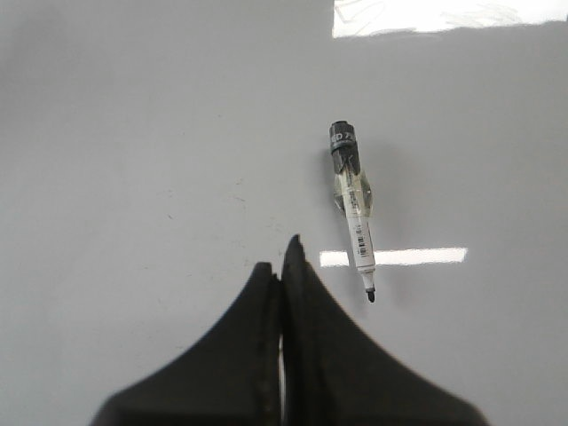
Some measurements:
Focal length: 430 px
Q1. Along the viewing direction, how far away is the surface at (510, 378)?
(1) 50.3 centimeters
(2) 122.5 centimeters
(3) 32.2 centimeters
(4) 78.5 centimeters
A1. (3) 32.2 centimeters

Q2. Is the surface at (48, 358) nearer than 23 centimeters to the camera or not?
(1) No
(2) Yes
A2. (1) No

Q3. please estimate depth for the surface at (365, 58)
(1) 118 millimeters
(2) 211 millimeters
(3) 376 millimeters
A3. (3) 376 millimeters

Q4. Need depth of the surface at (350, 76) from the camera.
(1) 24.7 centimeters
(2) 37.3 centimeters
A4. (2) 37.3 centimeters

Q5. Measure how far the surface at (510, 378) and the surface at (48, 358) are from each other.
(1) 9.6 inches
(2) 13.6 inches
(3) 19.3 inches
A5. (2) 13.6 inches

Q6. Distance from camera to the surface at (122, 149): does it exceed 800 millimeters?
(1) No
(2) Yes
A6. (1) No

